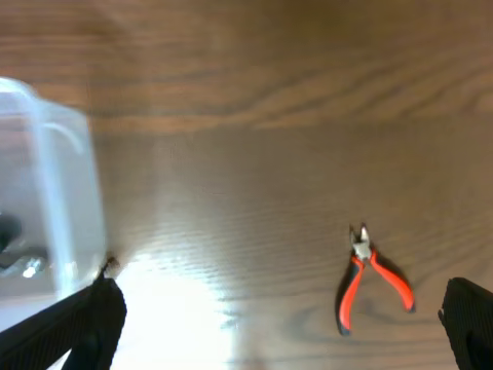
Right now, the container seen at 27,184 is 287 millimeters from the gripper tips.
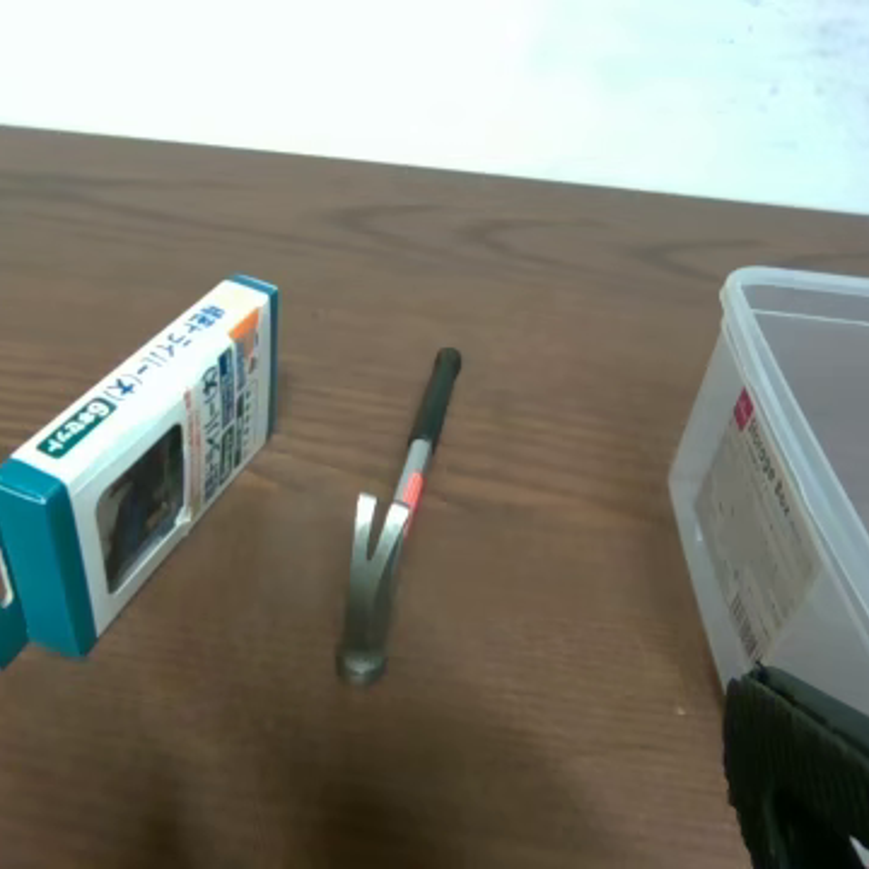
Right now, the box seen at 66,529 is 152 millimeters from the gripper tips.
